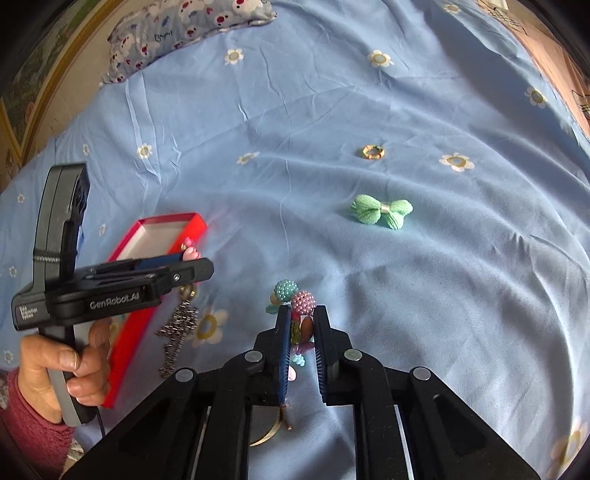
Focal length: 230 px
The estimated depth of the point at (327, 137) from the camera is 33 centimeters.
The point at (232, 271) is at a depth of 22 centimeters.
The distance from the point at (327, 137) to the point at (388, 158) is 12 centimeters.
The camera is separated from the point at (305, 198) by 24 centimeters.
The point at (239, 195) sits 28 centimeters from the camera.
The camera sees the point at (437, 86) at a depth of 28 centimeters.
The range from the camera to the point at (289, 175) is 28 centimeters.
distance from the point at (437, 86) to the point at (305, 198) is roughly 35 centimeters
